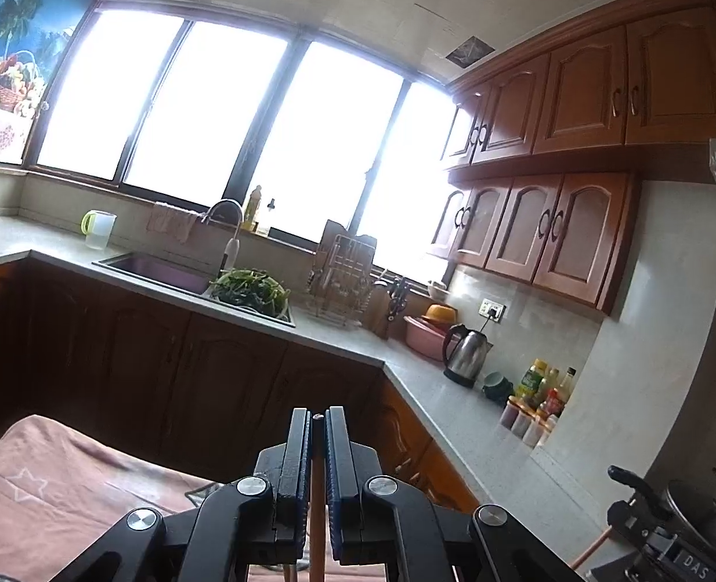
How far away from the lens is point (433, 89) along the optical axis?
73.80 inches

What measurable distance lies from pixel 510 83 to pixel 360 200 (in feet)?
3.38

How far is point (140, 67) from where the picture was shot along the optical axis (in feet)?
4.79

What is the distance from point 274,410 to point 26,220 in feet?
5.24

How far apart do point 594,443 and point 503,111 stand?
128.4 centimetres

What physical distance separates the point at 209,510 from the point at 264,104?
200.9 centimetres

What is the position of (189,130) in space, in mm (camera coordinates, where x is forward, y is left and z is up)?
(1644, 871, 890)

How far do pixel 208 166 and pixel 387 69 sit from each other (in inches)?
45.61

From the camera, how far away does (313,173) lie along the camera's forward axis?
73.18 inches

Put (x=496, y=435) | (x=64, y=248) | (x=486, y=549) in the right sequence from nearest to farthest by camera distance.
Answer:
1. (x=486, y=549)
2. (x=496, y=435)
3. (x=64, y=248)

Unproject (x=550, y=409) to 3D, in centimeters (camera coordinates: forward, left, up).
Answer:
(102.7, -65.7, -37.3)

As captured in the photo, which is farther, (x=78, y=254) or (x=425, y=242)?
(x=425, y=242)

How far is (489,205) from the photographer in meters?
1.47

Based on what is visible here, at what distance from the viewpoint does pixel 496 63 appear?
1.36 metres

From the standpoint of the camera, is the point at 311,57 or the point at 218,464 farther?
the point at 311,57

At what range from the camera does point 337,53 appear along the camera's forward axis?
1.75 metres

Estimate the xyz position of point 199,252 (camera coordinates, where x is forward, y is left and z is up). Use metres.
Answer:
(1.553, 0.732, 0.194)

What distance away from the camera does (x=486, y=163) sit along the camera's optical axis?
1373 millimetres

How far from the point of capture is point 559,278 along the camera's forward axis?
0.98 m

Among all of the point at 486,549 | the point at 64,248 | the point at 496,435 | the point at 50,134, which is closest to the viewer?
the point at 486,549

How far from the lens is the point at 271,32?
5.251 ft

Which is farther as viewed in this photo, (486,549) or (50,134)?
(50,134)

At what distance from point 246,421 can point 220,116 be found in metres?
1.54
